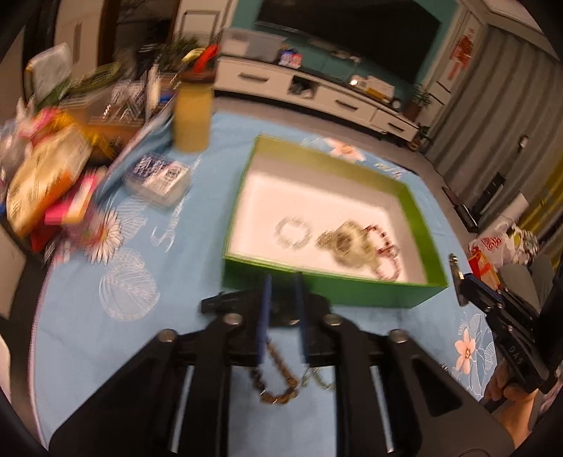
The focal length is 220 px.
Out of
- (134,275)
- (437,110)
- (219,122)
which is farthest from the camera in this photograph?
(437,110)

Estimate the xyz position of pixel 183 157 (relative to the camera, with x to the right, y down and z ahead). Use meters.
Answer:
(-0.163, -0.110, 0.325)

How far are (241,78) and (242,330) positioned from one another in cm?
179.9

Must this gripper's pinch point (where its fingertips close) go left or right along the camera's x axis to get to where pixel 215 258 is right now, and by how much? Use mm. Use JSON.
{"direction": "left", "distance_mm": 74}

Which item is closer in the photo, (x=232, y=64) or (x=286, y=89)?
(x=232, y=64)

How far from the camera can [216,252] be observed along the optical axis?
239 millimetres

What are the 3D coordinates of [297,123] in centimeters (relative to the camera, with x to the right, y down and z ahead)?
(13.1, -79.0, 159.7)

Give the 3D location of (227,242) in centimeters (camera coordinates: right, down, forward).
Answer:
(-4.3, 1.5, 16.9)

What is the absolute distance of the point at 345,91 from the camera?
1542 millimetres

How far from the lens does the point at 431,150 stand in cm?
220.5

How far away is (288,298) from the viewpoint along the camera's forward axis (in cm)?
20.4

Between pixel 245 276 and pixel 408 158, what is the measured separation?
94.75 inches

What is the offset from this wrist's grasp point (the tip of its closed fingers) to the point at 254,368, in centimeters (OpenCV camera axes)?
(-2.5, 10.3, 3.9)

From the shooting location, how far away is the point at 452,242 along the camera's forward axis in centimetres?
41.4

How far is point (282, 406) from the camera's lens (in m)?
0.151

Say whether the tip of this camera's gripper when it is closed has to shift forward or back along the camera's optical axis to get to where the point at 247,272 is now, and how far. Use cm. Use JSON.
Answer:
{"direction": "forward", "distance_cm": 4.5}

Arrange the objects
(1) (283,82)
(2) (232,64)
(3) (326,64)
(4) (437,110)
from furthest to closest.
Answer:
(4) (437,110)
(3) (326,64)
(1) (283,82)
(2) (232,64)

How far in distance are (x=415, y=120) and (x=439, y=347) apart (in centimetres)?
260.5

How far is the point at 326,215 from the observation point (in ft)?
1.083

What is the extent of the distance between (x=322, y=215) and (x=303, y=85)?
1.731 meters

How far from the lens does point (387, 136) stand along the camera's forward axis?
6.643ft

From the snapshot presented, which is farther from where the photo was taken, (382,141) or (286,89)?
(382,141)

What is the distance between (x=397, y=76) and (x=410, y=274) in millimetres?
2252

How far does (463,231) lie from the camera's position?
4.706 ft

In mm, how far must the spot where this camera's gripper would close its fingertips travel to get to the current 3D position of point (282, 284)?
61

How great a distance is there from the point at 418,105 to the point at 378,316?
2.506m

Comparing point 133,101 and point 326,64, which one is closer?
point 133,101
